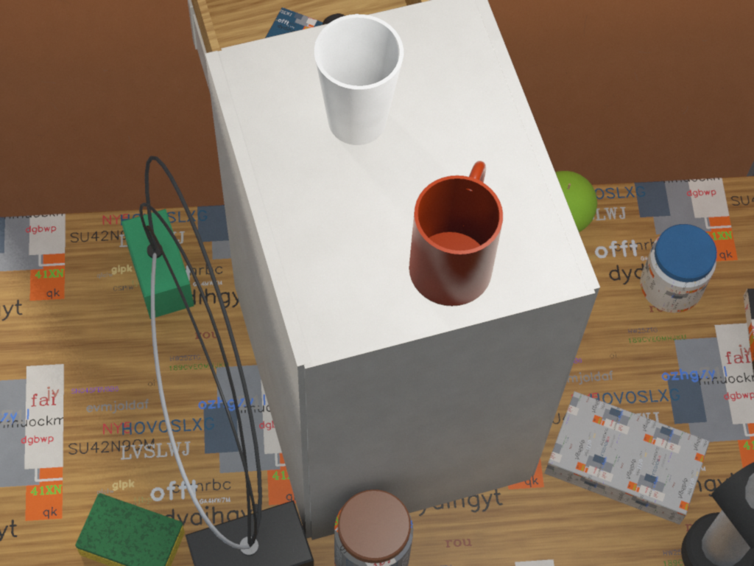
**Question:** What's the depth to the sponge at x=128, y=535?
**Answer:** In this image, the depth of the sponge at x=128, y=535 is roughly 1.71 m.

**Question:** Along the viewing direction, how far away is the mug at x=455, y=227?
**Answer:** Seen from the camera, the mug at x=455, y=227 lies at a depth of 1.36 m.

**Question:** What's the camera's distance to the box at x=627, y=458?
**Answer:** The z-distance from the camera to the box at x=627, y=458 is 1.76 m.

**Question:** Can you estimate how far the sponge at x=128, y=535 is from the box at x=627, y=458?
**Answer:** As the crow flies, the box at x=627, y=458 to the sponge at x=128, y=535 is 0.55 m.

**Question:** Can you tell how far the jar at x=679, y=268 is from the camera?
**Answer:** Relative to the camera, the jar at x=679, y=268 sits at a depth of 1.80 m.

